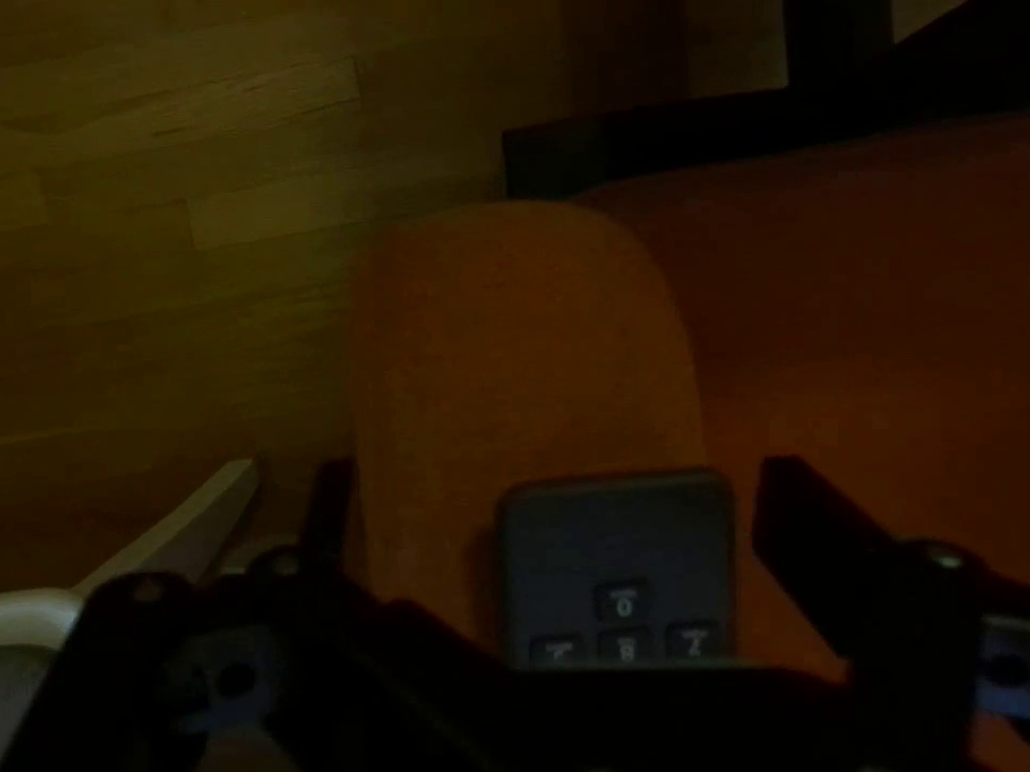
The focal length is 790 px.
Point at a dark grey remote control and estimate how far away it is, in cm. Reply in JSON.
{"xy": [616, 543], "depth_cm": 15.0}
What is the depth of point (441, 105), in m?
0.821
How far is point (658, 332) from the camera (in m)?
0.185
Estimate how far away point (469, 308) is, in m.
0.182
